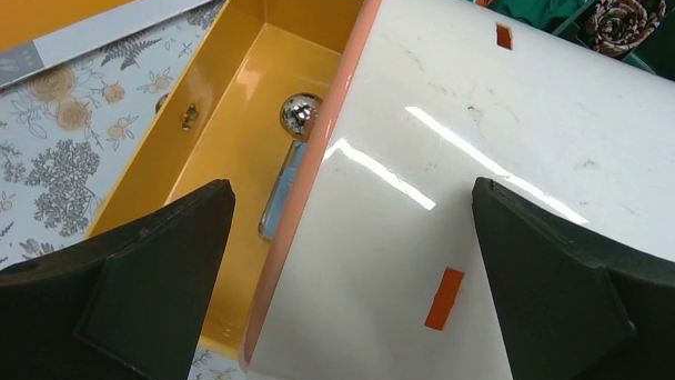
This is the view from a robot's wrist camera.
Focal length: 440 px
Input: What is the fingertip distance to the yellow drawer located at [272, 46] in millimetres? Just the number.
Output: 210
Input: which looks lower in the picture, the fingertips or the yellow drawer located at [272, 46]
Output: the fingertips
